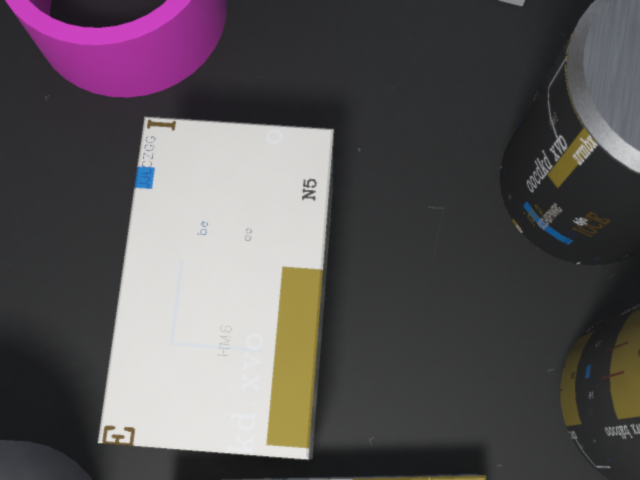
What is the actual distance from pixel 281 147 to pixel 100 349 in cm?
12.3

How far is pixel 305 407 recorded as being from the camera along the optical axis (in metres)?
0.258

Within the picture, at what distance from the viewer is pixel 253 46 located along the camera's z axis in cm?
37.2

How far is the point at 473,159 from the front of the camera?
35.6 cm

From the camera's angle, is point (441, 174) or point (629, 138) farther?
point (441, 174)

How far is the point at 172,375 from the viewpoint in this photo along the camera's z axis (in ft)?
0.856

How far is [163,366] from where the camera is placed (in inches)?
10.31

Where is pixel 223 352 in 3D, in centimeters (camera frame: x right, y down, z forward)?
(-3.2, 3.7, 26.3)

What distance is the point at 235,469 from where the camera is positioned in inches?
12.70

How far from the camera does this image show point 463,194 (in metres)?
0.352

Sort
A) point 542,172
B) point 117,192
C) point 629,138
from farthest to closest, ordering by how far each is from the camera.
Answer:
point 117,192 > point 542,172 > point 629,138

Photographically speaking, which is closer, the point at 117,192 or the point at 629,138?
the point at 629,138

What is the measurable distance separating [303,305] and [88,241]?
12.7cm

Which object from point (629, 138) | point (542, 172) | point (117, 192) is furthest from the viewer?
point (117, 192)

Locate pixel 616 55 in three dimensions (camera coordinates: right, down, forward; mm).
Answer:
(92, -57, 248)

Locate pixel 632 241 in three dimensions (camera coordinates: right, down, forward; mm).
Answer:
(117, 1, 301)

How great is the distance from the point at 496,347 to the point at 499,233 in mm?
50

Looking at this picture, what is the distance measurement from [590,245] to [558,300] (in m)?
0.037

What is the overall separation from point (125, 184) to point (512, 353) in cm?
18.2

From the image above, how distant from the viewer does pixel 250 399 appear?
259 millimetres

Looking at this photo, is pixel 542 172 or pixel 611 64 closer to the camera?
pixel 611 64

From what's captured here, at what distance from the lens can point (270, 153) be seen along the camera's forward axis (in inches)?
11.06
